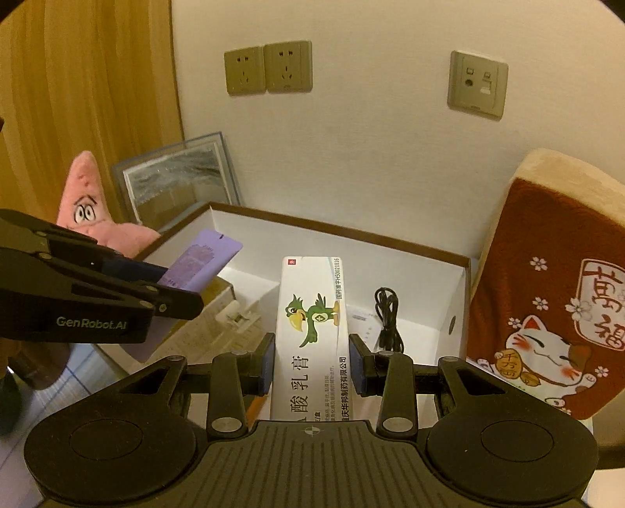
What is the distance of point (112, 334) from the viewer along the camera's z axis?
0.325 ft

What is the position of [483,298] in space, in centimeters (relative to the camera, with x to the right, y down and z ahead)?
(17.4, 2.8, 26.1)

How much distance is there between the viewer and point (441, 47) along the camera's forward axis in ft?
0.945

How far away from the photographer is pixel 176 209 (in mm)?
496

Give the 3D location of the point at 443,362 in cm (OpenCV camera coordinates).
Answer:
(4.2, 2.9, 8.4)

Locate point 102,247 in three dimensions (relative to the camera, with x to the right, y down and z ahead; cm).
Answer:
(-14.0, -1.6, 15.8)

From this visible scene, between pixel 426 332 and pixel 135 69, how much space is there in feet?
2.125

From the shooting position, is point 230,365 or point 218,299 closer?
point 230,365

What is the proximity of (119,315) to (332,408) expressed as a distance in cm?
9.8

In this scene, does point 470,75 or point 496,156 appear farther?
point 496,156

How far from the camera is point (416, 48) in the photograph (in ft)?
0.998

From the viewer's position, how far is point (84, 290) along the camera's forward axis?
0.091m

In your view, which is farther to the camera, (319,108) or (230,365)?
(319,108)

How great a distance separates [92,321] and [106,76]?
0.498 m

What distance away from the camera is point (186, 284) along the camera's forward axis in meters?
0.182

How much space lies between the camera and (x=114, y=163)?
0.409m

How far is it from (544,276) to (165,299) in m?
0.295

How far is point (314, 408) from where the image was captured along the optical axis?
0.115 metres

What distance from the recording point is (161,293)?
145mm

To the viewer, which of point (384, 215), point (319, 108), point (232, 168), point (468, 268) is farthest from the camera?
point (232, 168)

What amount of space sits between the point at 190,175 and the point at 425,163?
411mm

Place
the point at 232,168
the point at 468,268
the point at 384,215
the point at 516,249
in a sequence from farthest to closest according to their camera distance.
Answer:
the point at 232,168, the point at 384,215, the point at 468,268, the point at 516,249

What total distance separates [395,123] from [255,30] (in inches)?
11.35
